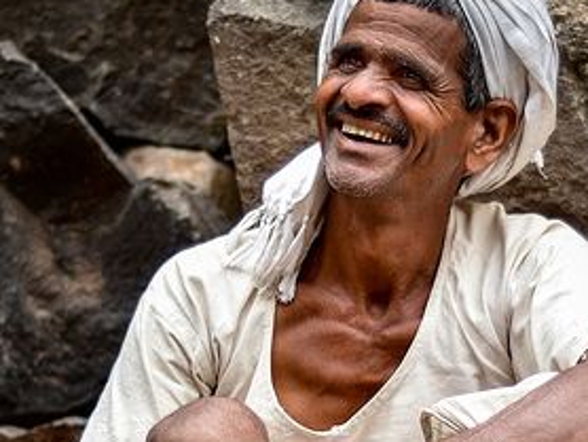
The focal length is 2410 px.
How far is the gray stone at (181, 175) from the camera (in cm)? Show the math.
Endpoints: (125, 152), (240, 209)
True size ≈ 29.1 cm
Size in pixels = √((240 - 125)² + (209 - 152)²) = 128 px
Depth = focal length × true size / size in pixels = 2410 × 29.1 / 128 = 547.9 cm
